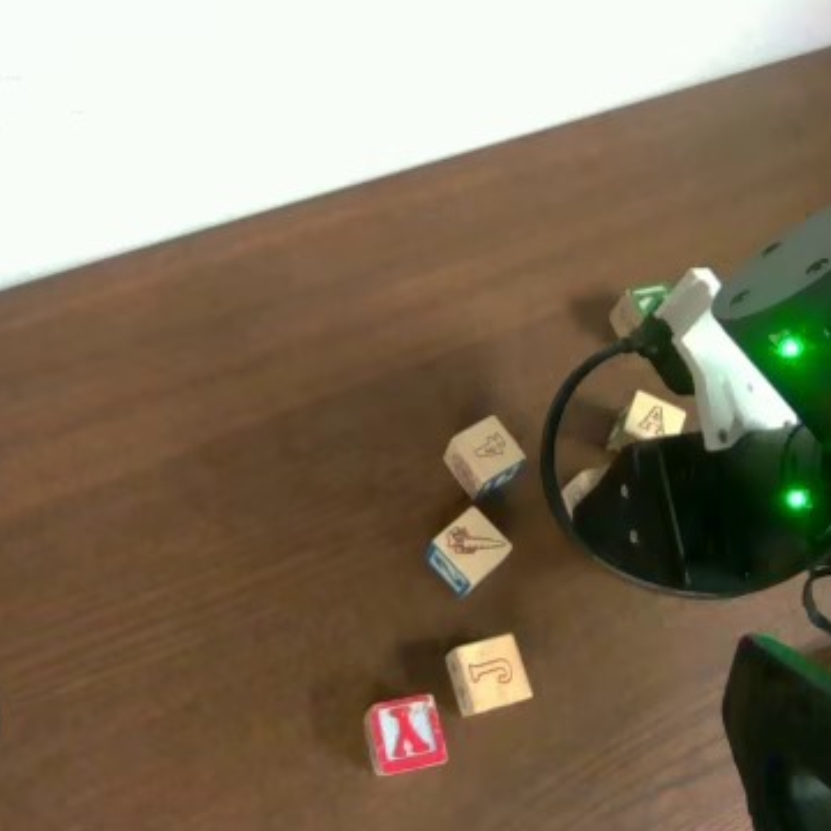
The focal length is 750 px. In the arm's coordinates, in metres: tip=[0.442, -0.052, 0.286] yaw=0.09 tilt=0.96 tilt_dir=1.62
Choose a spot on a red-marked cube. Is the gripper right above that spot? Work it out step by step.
Red-marked cube: pixel (405, 737)
Where the gripper would land: (324, 788)
Gap right in the picture ≈ 0.036 m
Gap up in the picture ≈ 0.020 m
Picture right, in the arm's axes = (cos(yaw), sin(yaw)) = (cos(0.09), sin(0.09)) = (0.996, 0.090)
Picture up, in the arm's axes = (-sin(yaw), cos(yaw)) = (-0.090, 0.996)
Move = gap right · picture right + gap up · picture up = 0.036 · (0.996, 0.090) + 0.020 · (-0.090, 0.996) = (0.034, 0.023) m
Goal = tip + move = (0.442, -0.052) + (0.034, 0.023) = (0.476, -0.029) m
Distance to move = √(0.034² + 0.023²) = 0.041 m
Lined up (within 0.02 m)? 0.041 ≥ 0.02, so no
